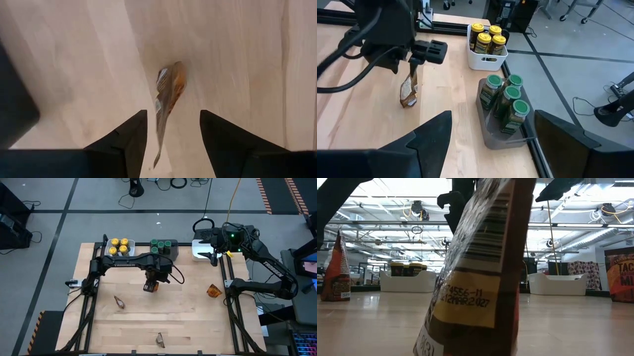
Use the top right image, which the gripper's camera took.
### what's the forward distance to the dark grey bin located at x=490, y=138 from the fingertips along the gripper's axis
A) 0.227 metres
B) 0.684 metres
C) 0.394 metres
A

